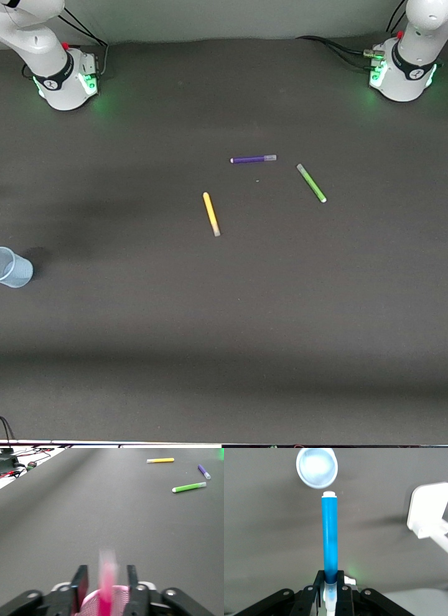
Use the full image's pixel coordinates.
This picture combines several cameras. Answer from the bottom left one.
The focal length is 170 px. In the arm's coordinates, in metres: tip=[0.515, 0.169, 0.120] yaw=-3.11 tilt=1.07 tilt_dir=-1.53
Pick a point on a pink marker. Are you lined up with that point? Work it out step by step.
Pink marker: pixel (107, 587)
Going straight down, the gripper lands at: (109, 596)
Gap right in the image ≈ -0.002 m
Gap up in the image ≈ 0.008 m
Image right, in the arm's axes = (cos(yaw), sin(yaw)) = (cos(-3.11), sin(-3.11)) = (-1.000, -0.032)
Image up, in the arm's axes = (-sin(yaw), cos(yaw)) = (0.032, -1.000)
Move = gap right · image right + gap up · image up = -0.002 · (-1.000, -0.032) + 0.008 · (0.032, -1.000) = (0.002, -0.008) m
New position = tip + move = (0.515, 0.169) + (0.002, -0.008) = (0.517, 0.161) m
Length of the move = √(0.002² + (-0.008)²) = 0.008 m
Lined up (within 0.02 m)? 0.008 < 0.02, so yes
